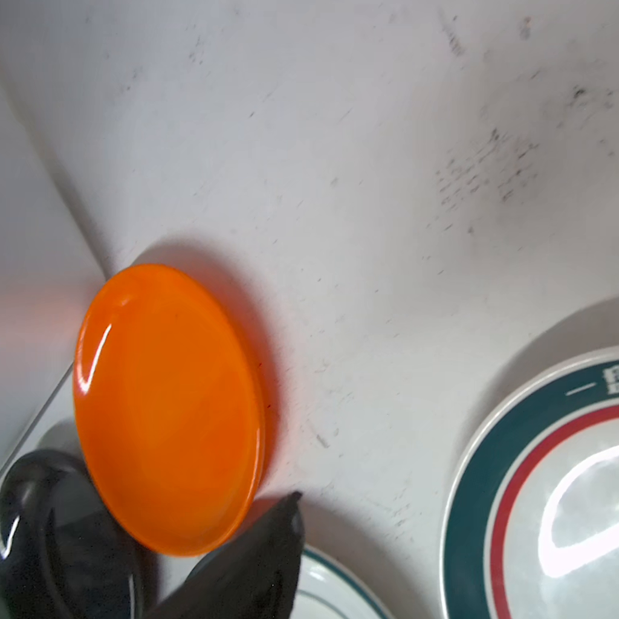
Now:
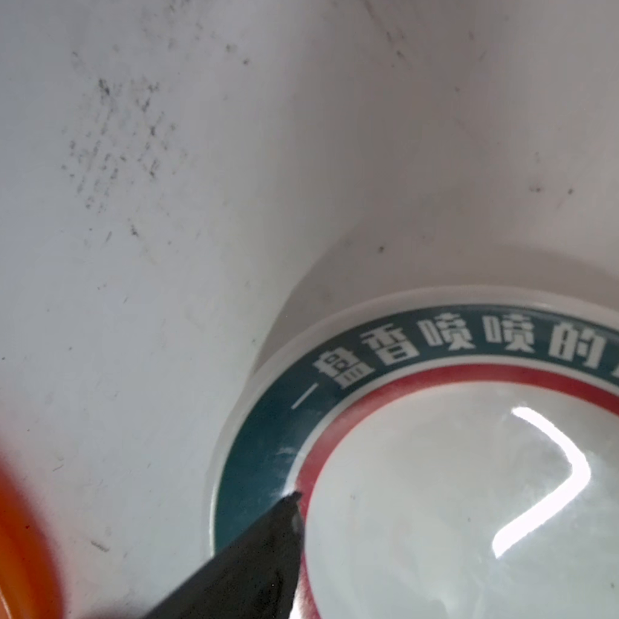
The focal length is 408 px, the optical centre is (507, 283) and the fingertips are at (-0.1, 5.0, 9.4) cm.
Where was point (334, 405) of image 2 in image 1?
[594, 402]
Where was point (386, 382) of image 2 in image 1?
out of view
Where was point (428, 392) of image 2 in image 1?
out of view
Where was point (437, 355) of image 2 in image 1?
out of view
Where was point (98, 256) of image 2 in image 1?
[433, 237]
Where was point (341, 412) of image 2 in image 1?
[597, 409]
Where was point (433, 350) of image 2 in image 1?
out of view
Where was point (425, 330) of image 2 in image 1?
out of view
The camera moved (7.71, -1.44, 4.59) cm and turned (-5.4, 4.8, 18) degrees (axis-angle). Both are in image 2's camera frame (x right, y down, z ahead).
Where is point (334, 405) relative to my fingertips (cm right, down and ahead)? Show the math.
Match in image 1: (594, 402)
Lens distortion: small
Corrected for the turn = (594, 402) rotated by (5.4, -4.8, -18) degrees = (583, 334)
Parallax in x = 583 - 334 = 249 px
Pixels from centre = 583 - 507 = 76 px
Depth = (focal length × move right - pixels from centre × move ahead) / parallax = (408 × 7.71 - 76 × 4.59) / 249 = (3145.68 - 348.84) / 249 = 2796.84 / 249 = 11.2 cm
Right of the camera ≈ -4.7 cm
Down from the camera ≈ 3.1 cm
From the fingertips = (right, down, depth) - fingertips = (-4.7, 3.1, 11.2) - (-0.1, 5.0, 9.4) = (-4.6, -1.9, 1.8) cm
Would the fingertips close on that exact spot? no
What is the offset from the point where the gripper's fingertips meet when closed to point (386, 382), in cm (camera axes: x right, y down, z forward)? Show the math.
Match in image 1: out of view, so can't triangulate
Estimated depth ≈ 10.9 cm
Right of the camera = (x - centre x) × depth / focal length = (386 - 507) × 10.9 / 408 = -3.2 cm
Down from the camera = (y - centre y) × depth / focal length = (382 - 283) × 10.9 / 408 = 2.6 cm
From the fingertips = (right, down, depth) - fingertips = (-3.2, 2.6, 10.9) - (-0.1, 5.0, 9.4) = (-3.1, -2.4, 1.5) cm
Would the fingertips close on that exact spot? no
